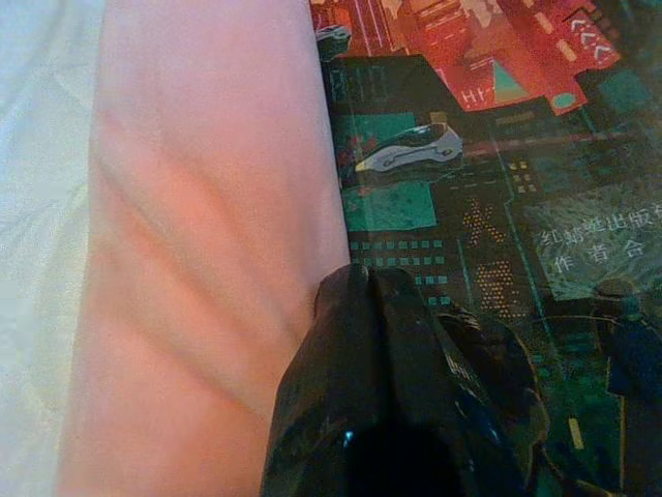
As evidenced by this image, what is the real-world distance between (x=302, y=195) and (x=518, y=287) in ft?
0.182

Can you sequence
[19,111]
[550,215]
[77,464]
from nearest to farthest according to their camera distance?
[77,464] → [550,215] → [19,111]

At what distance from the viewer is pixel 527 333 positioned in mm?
93

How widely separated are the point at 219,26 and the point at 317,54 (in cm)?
2.7

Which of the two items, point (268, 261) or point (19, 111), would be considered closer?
point (268, 261)

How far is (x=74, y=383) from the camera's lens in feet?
0.282

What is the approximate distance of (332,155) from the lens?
108 millimetres

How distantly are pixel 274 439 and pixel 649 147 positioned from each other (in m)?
0.112

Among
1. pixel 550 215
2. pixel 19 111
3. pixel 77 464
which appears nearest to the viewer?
pixel 77 464

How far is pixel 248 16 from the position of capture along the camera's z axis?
0.114 meters

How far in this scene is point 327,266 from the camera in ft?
0.319

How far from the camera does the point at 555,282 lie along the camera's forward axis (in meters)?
0.096

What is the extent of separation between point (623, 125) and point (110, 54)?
0.138 meters

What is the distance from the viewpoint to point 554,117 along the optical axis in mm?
112

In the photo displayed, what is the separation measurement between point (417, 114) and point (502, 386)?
7.5cm

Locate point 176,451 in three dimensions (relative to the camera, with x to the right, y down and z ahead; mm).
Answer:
(-29, 37, 78)

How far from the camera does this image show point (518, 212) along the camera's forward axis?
0.104 m

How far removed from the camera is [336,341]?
64 millimetres

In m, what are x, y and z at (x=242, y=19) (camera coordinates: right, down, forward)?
(-0.025, -0.063, 0.114)

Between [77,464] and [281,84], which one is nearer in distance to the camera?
[77,464]

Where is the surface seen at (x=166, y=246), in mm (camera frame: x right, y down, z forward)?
(-36, -1, 91)

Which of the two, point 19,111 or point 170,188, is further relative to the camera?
point 19,111

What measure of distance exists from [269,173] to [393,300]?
0.151 feet
